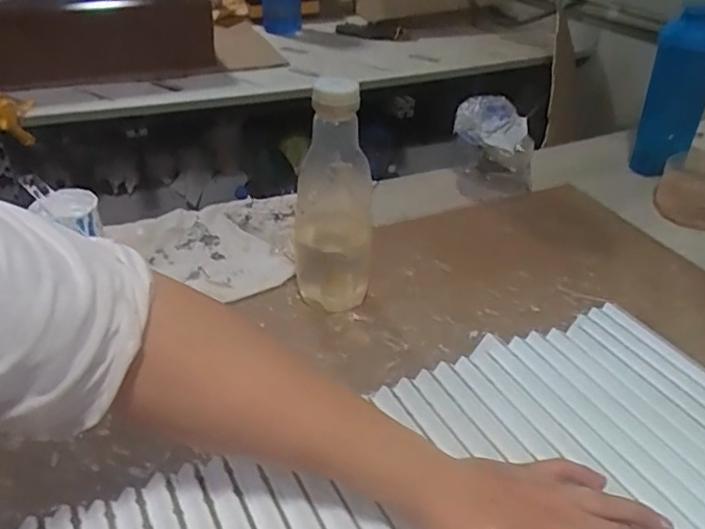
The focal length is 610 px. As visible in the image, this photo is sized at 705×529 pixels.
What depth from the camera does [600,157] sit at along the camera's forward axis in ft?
3.133

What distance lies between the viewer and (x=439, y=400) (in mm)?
480

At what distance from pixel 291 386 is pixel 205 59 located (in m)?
1.440

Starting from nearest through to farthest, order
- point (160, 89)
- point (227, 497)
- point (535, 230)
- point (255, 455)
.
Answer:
point (255, 455) < point (227, 497) < point (535, 230) < point (160, 89)

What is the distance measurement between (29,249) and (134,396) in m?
0.098

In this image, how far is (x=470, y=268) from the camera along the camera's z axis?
2.367ft

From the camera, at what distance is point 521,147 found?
79.1 centimetres

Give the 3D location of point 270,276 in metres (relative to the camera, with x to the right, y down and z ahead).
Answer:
(-0.089, 0.013, 0.660)

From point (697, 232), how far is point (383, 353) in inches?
18.34

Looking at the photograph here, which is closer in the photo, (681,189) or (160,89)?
(681,189)

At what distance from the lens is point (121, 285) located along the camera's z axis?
298 mm

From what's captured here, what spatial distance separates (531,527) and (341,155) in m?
0.358

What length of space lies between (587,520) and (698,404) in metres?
0.173

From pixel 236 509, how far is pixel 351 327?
250 mm

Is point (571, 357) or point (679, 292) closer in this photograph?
point (571, 357)

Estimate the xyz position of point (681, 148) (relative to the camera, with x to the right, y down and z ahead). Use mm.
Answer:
(452, -160, 837)

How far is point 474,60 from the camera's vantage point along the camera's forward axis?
5.931ft

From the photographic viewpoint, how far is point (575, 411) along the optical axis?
0.474 m

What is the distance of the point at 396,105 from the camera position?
1.581 metres

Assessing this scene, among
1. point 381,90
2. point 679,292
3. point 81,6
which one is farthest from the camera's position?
point 81,6

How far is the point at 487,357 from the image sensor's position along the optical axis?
0.520 metres

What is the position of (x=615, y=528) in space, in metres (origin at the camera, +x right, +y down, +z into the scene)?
(0.158, 0.159, 0.366)
